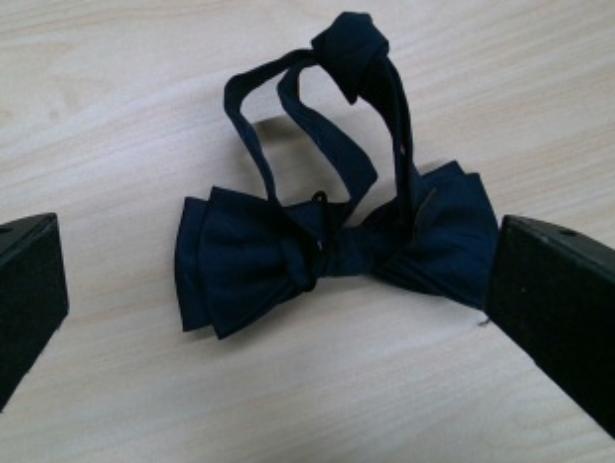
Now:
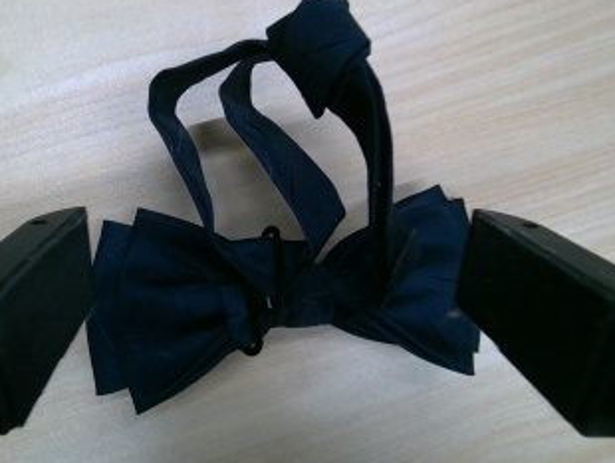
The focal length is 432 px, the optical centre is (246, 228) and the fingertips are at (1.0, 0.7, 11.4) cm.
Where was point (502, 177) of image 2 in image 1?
[513, 156]
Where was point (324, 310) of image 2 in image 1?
[364, 257]
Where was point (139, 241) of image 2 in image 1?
[213, 212]
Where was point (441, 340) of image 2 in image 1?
[465, 284]
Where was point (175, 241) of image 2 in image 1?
[242, 210]
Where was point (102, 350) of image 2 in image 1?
[188, 296]
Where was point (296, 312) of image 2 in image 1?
[342, 259]
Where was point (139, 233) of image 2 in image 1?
[214, 206]
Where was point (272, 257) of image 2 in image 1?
[321, 215]
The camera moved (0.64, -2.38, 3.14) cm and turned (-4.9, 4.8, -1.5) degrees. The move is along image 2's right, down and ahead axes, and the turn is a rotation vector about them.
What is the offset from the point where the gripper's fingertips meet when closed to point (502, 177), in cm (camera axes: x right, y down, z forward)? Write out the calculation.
Match in image 1: (513, 156)
Lens distortion: small
Corrected for the turn = (513, 156) rotated by (4.9, -4.8, 1.5) degrees = (471, 128)
Parallax in y = 128 - 177 = -49 px
Pixels from centre = 128 - 228 = -100 px
Depth = (focal length * move down - pixels from centre * move ahead) / parallax = (432 * (-2.38) - (-100) * 3.14) / (-49) = (-1028.16 - (-314)) / (-49) = -714.16 / (-49) = 14.6 cm
Right of the camera = (x - centre x) * depth / focal length = (502 - 246) * 14.6 / 432 = 8.7 cm
Down from the camera = (y - centre y) * depth / focal length = (177 - 228) * 14.6 / 432 = -1.7 cm
Offset = (right, down, depth) - fingertips = (8.7, -1.7, 14.6) - (1.0, 0.7, 11.4) = (7.7, -2.4, 3.2) cm
Between the fingers? no
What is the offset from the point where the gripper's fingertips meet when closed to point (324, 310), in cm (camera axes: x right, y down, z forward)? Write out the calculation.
Match in image 1: (364, 257)
Lens distortion: small
Corrected for the turn = (364, 257) rotated by (4.9, -4.8, 1.5) degrees = (325, 222)
Parallax in y = 222 - 310 = -88 px
Pixels from centre = 222 - 228 = -6 px
Depth = (focal length * move down - pixels from centre * move ahead) / parallax = (432 * (-2.38) - (-6) * 3.14) / (-88) = (-1028.16 - (-18.84)) / (-88) = -1009.32 / (-88) = 11.5 cm
Right of the camera = (x - centre x) * depth / focal length = (324 - 246) * 11.5 / 432 = 2.1 cm
Down from the camera = (y - centre y) * depth / focal length = (310 - 228) * 11.5 / 432 = 2.2 cm
Offset = (right, down, depth) - fingertips = (2.1, 2.2, 11.5) - (1.0, 0.7, 11.4) = (1.1, 1.5, 0.1) cm
Between the fingers? maybe
